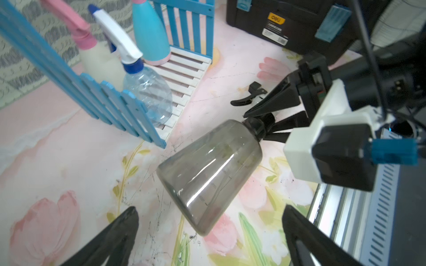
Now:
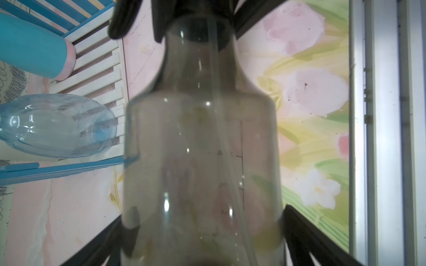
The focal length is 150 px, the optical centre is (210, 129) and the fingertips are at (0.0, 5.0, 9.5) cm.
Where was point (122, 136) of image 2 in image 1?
[169, 127]
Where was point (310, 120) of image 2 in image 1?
[287, 201]
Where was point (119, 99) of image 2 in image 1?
[181, 105]
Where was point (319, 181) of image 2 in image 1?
[277, 241]
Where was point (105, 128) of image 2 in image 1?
[160, 113]
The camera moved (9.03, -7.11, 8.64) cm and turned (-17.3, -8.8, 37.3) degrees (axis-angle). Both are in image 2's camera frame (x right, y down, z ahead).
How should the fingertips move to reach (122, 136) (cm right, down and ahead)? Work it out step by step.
Same point in image 1: (169, 127)
Lens distortion: small
With the camera's turn undone = (169, 127) rotated by (17.3, 8.8, -37.3) degrees = (184, 103)
Parallax in x = 184 - 122 = 62 px
Pixels from centre = 184 - 210 = -26 px
Depth = (focal length × move right - pixels from centre × move ahead) / parallax = (150 × 9.03 - (-26) × 8.64) / 62 = (1354.5 - (-224.64)) / 62 = 1579.14 / 62 = 25.5 cm
Right of the camera = (x - centre x) × depth / focal length = (122 - 210) × 25.5 / 150 = -15.0 cm
Down from the camera = (y - centre y) × depth / focal length = (136 - 129) × 25.5 / 150 = 1.2 cm
Offset = (right, down, depth) - fingertips = (-15.0, 1.2, 25.5) - (0.0, 5.0, 9.5) = (-15.0, -3.8, 16.0) cm
Between the fingers? no
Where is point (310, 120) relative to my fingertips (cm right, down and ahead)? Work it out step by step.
Same point in image 1: (287, 201)
Lens distortion: small, but non-square pixels can throw off triangulation
Estimated depth ≈ 18.7 cm
Right of the camera = (x - centre x) × depth / focal length = (310 - 210) × 18.7 / 150 = 12.5 cm
Down from the camera = (y - centre y) × depth / focal length = (120 - 129) × 18.7 / 150 = -1.1 cm
Offset = (right, down, depth) - fingertips = (12.5, -1.1, 18.7) - (0.0, 5.0, 9.5) = (12.5, -6.1, 9.2) cm
Between the fingers? no
